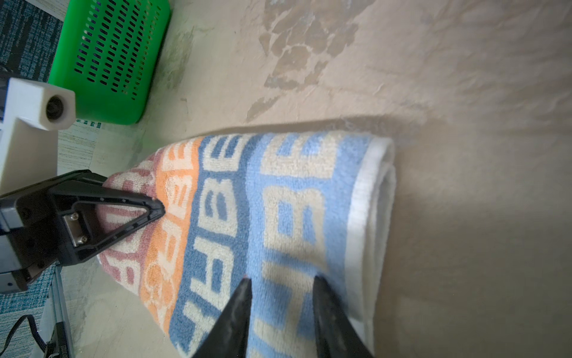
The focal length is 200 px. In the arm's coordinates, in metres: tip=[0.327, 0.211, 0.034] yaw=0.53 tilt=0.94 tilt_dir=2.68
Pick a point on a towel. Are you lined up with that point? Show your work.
Towel: pixel (278, 204)
Going straight down, the gripper lands at: (287, 289)
Error right in the image ≈ -0.001 m
Error up in the image ≈ 0.039 m
Image right, in the arm's axes = (cos(yaw), sin(yaw)) = (cos(0.53), sin(0.53)) = (0.863, 0.506)
Image up, in the arm's axes = (-sin(yaw), cos(yaw)) = (-0.506, 0.863)
Move = error right * image right + error up * image up = -0.001 * (0.863, 0.506) + 0.039 * (-0.506, 0.863) = (-0.021, 0.033) m
Goal = tip + move = (0.327, 0.211) + (-0.021, 0.033) = (0.306, 0.244) m
Length of the move = sqrt((-0.021)^2 + 0.033^2) = 0.039 m
Lined up (within 0.02 m)? 0.039 >= 0.02, so no
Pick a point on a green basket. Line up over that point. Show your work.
Green basket: pixel (112, 31)
Going straight down, the gripper lands at: (287, 289)
Error right in the image ≈ -0.227 m
Error up in the image ≈ 0.259 m
Image right, in the arm's axes = (cos(yaw), sin(yaw)) = (cos(0.53), sin(0.53)) = (0.863, 0.506)
Image up, in the arm's axes = (-sin(yaw), cos(yaw)) = (-0.506, 0.863)
Move = error right * image right + error up * image up = -0.227 * (0.863, 0.506) + 0.259 * (-0.506, 0.863) = (-0.327, 0.109) m
Goal = tip + move = (0.327, 0.211) + (-0.327, 0.109) = (0.000, 0.320) m
Length of the move = sqrt((-0.327)^2 + 0.109^2) = 0.345 m
Lined up before moving (within 0.02 m)? 0.345 >= 0.02, so no
